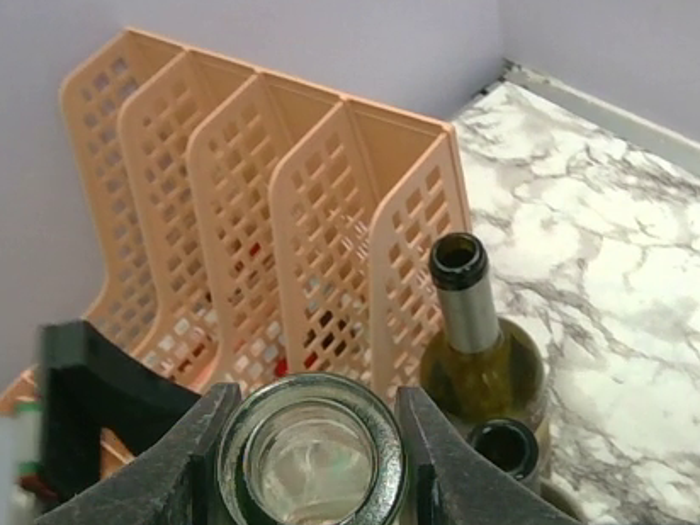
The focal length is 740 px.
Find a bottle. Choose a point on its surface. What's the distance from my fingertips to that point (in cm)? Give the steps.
Where the fingertips would meet: at (324, 401), depth ≈ 14.9 cm
Bottle: at (308, 462), depth ≈ 11.5 cm
Ahead = object depth − fingertip depth = 11.5 − 14.9 = -3.4 cm
Right of the fingertips ≈ -0.1 cm
Down from the fingertips ≈ 0.5 cm
Total distance = √(ahead² + right² + down²) = √((-3.4)² + (-0.1)² + 0.5²) = 3.4 cm
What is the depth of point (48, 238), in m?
0.666
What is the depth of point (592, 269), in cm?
68.5
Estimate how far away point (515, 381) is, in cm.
41.3
